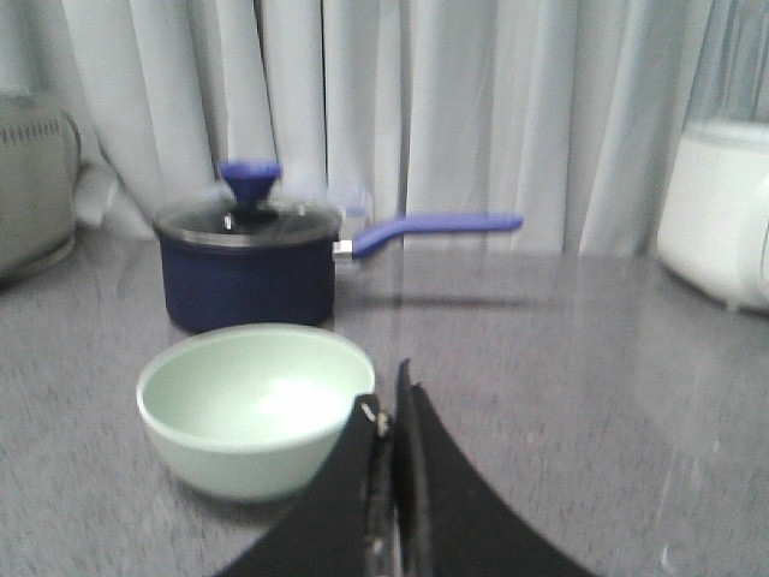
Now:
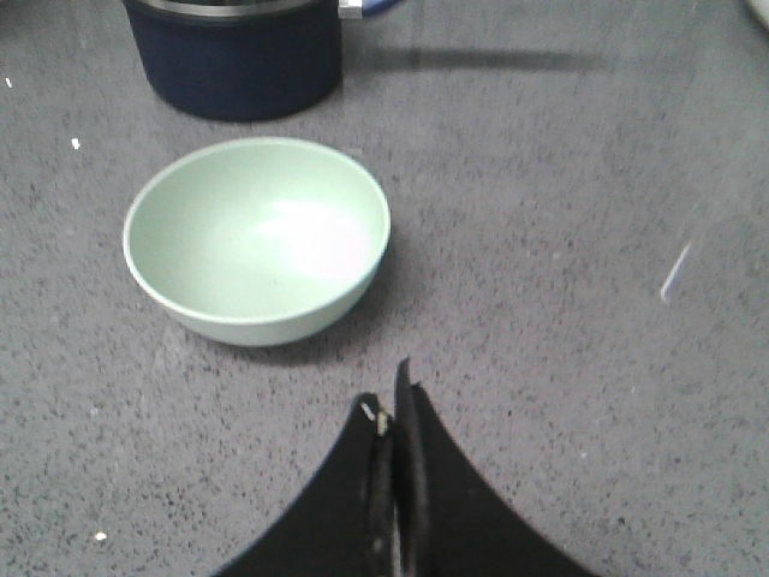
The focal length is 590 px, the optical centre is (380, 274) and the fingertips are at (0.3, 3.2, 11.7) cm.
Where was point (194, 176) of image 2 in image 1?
[203, 357]
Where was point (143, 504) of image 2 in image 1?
out of view
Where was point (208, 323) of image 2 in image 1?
[206, 455]
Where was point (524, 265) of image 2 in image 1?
[501, 444]
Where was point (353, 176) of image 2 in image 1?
[345, 358]
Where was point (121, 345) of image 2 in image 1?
[111, 512]
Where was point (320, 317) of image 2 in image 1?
[307, 457]
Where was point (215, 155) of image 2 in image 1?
[224, 341]
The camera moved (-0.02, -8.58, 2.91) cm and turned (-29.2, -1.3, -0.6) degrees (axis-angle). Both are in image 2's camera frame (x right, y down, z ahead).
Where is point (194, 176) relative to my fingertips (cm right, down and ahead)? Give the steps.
In image 1: (203, 357)
Lens distortion: small
Without the rotation = (203, 357) rotated by (29.2, 1.3, 0.6) degrees = (208, 44)
Parallax in y = 44 - 176 = -132 px
Pixels from centre = 44 - 274 = -230 px
Depth = (focal length * move down - pixels from centre * move ahead) / parallax = (590 * (-8.58) - (-230) * 2.91) / (-132) = (-5062.2 - (-669.3)) / (-132) = -4392.9 / (-132) = 33.3 cm
Right of the camera = (x - centre x) * depth / focal length = (194 - 380) * 33.3 / 590 = -10.5 cm
Down from the camera = (y - centre y) * depth / focal length = (176 - 274) * 33.3 / 590 = -5.5 cm
Offset = (right, down, depth) - fingertips = (-10.5, -5.5, 33.3) - (0.3, 3.2, 11.7) = (-10.8, -8.7, 21.6) cm
If I closed now, would that point be between the fingertips? no
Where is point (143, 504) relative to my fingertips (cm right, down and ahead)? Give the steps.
In image 1: out of view, so can't triangulate
Depth by eye: about 26.6 cm
Right of the camera: about -10.6 cm
Down from the camera: about 10.2 cm
Offset = (right, down, depth) - fingertips = (-10.6, 10.2, 26.6) - (0.3, 3.2, 11.7) = (-10.9, 7.0, 14.9) cm
If I closed now, would that point be between the fingertips? no
